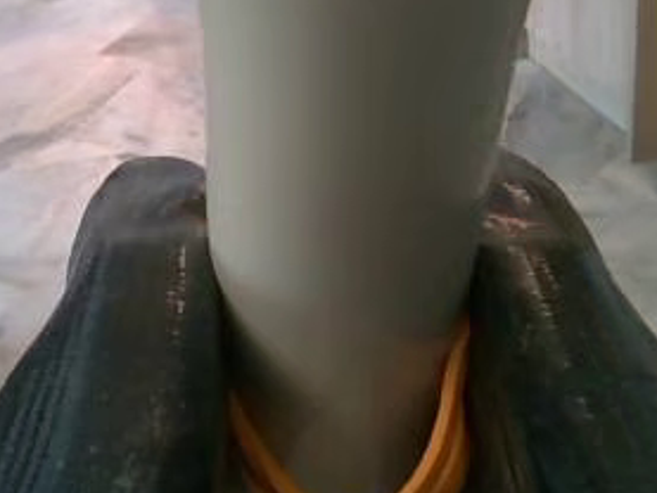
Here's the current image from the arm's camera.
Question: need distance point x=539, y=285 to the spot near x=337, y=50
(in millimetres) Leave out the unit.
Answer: 24

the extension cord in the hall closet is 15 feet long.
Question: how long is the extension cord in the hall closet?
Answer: 15 feet

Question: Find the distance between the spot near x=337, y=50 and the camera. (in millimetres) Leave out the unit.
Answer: 58

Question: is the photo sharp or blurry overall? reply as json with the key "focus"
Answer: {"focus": "blurry"}

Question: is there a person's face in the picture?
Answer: no, there's no face anywhere in view.

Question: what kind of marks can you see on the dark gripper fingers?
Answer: they have pale, scuffed-looking specks and streaks on them.

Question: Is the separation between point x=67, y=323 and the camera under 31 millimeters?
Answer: no

